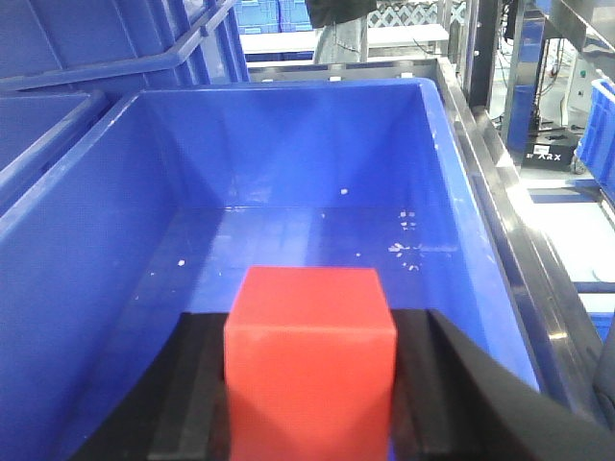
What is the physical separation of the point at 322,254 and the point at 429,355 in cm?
45.5

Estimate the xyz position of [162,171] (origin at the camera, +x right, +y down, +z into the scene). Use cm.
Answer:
(-18.0, -5.4, 59.9)

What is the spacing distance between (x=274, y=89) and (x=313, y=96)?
0.045 metres

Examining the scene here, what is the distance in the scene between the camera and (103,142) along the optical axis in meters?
0.474

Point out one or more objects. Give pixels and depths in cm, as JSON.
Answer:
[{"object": "red block", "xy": [307, 356], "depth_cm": 9.4}]

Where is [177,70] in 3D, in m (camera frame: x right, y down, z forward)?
(-0.154, -0.173, 0.572)

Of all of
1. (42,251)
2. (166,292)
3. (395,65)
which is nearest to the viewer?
(42,251)

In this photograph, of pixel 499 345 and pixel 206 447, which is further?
pixel 499 345

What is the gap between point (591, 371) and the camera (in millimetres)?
395

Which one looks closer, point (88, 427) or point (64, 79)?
point (88, 427)

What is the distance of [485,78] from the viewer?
0.847 m

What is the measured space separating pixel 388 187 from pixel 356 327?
0.516 meters

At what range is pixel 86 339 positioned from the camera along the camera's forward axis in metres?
0.436

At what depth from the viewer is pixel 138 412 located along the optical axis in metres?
0.078

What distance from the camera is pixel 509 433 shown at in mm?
66

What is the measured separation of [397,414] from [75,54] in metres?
0.595

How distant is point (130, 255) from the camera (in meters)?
0.516

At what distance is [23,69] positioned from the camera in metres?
0.579
